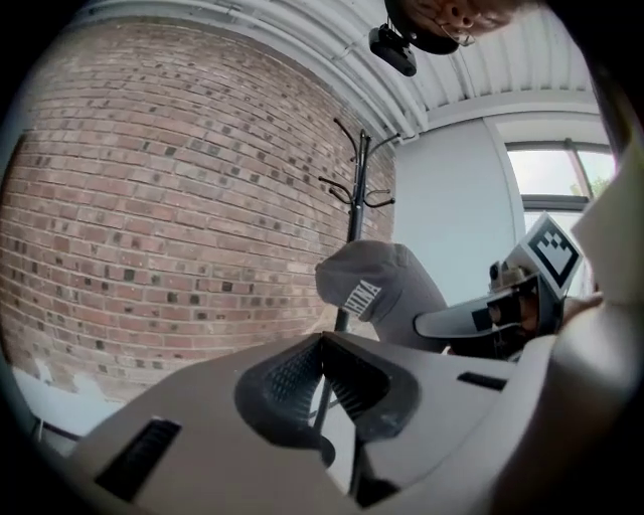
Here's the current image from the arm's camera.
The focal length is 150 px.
[request] What's the range from the camera to the surface at <340, 229> (centimeters)? Format: JSON
[reply] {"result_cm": 96.4}
[request] So how far is the surface at <249, 235> from the stand near <353, 201> (centimeters)? Format: JSON
[reply] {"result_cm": 45.6}
[request] what's the real distance the surface at <200, 309> to the surface at <416, 214>
Use centimeters. Format: JSON
[reply] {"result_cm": 179.4}
[request] I need to know if the surface at <359, 194> is closer than 140 centimeters to the camera. Format: JSON
[reply] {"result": true}
[request] The stand near <353, 201> — depth (centimeters)? Format: JSON
[reply] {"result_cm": 58.2}
